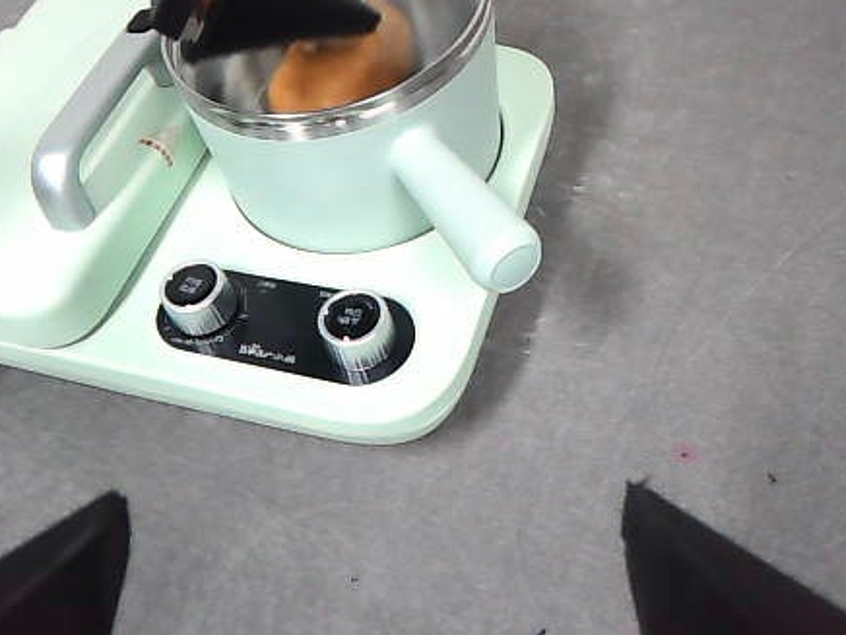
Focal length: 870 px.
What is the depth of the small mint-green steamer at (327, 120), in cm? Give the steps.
Physical size ~ 14.1 cm
Endpoints: (207, 144), (496, 88)
Size in pixels = sqrt((496 - 207)**2 + (144 - 88)**2) = 294 px
Distance = focal length * physical size / size in pixels = 870 * 14.1 / 294 = 41.7 cm
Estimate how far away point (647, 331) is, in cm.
44.4
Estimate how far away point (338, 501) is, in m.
0.421
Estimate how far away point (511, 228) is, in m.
0.342
